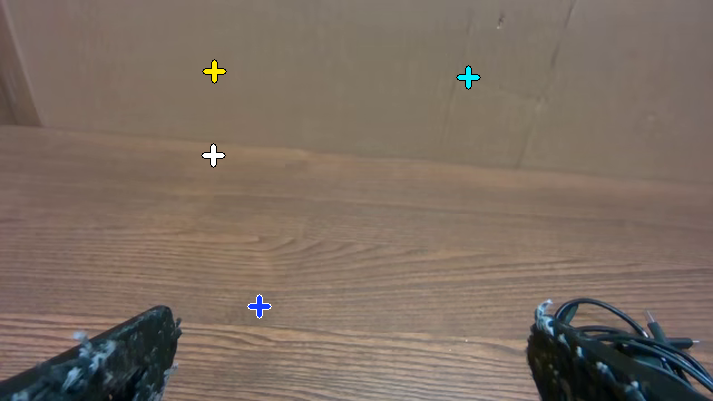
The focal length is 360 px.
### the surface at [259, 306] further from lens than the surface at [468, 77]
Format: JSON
{"result": false}

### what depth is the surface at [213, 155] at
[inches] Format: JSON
{"result_in": 22.5}

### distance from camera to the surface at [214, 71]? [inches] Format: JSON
{"result_in": 22.3}

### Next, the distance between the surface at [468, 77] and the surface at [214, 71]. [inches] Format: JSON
{"result_in": 15.8}

